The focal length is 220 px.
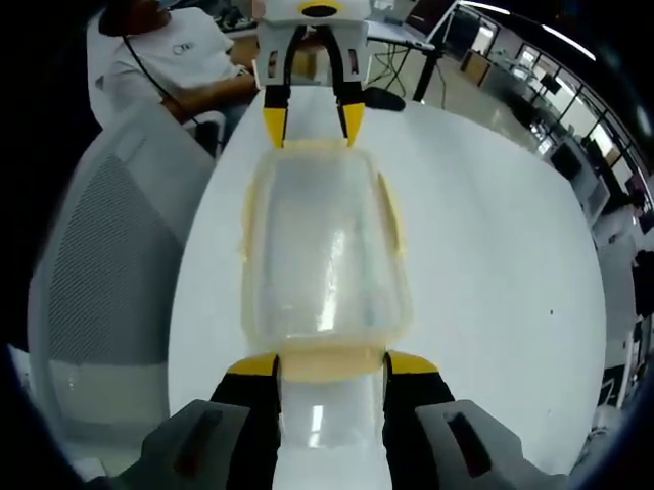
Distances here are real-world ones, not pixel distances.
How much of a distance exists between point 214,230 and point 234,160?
0.400 feet

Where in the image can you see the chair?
(107, 265)

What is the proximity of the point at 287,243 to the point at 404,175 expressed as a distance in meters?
0.21

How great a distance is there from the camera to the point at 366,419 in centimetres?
17.5

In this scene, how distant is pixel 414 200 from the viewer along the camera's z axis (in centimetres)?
28.1

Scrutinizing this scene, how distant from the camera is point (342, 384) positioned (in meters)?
0.19

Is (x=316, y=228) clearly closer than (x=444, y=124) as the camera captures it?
Yes

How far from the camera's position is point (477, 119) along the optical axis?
1.93 metres

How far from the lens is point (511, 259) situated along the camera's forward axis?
261 millimetres

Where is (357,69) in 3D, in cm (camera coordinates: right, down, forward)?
(2.3, -16.1, 14.0)

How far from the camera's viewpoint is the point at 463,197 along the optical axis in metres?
0.29

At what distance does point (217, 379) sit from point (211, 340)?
0.145 ft

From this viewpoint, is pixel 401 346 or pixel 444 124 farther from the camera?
pixel 444 124

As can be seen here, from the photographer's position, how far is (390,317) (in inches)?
7.35

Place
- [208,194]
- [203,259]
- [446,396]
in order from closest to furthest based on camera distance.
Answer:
[446,396] → [203,259] → [208,194]

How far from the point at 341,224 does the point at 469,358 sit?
0.742ft

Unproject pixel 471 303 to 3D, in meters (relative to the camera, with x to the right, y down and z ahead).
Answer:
(0.181, 0.067, 0.230)

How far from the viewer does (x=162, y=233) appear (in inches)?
8.57

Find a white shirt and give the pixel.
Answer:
(174, 61)
